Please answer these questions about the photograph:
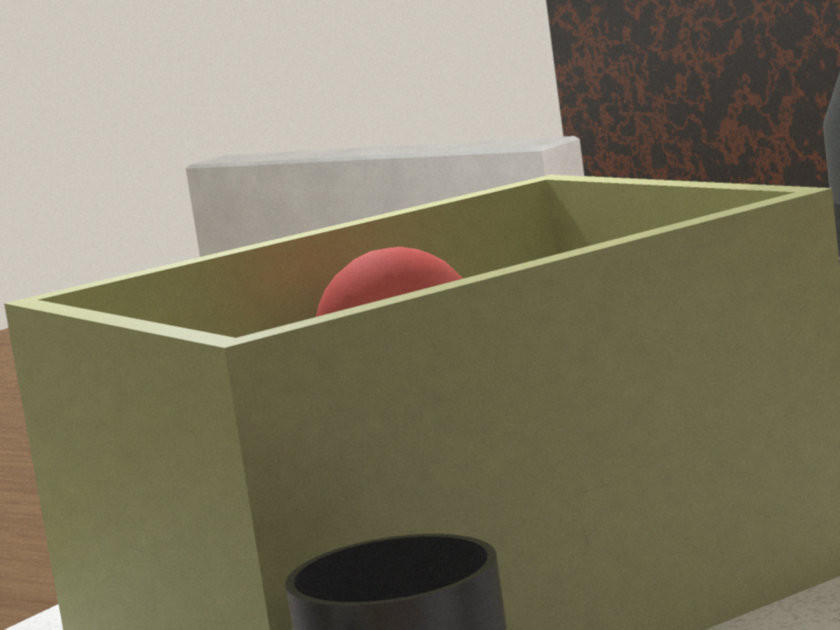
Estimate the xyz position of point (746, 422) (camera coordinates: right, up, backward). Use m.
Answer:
(0.138, -0.045, -0.900)

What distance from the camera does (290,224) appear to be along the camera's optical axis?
2578 mm

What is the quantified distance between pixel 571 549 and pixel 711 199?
198 mm

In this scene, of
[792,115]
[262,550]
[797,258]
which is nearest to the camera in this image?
[262,550]

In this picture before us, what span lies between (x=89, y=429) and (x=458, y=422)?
0.162 metres

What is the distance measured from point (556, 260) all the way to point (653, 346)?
0.203 feet

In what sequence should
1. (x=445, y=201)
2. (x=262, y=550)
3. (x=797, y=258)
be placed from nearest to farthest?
(x=262, y=550) < (x=797, y=258) < (x=445, y=201)

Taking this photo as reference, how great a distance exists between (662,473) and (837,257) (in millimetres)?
129

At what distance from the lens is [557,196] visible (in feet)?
3.488

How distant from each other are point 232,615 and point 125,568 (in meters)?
0.092

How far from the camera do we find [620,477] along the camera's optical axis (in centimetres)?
86.5

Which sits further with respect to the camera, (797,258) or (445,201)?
(445,201)

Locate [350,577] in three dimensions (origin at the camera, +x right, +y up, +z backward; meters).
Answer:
(-0.025, -0.095, -0.768)

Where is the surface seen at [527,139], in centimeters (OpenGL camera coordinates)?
(12.2, 19.9, -242.2)

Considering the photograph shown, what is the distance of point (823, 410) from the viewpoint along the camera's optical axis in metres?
0.925

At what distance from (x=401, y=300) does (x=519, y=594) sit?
0.430ft

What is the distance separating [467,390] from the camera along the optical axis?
819 millimetres

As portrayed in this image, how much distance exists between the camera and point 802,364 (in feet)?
3.004

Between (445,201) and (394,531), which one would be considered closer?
(394,531)

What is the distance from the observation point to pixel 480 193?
3.453 feet

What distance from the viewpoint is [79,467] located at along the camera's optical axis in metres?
0.895

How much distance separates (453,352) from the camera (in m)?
0.814
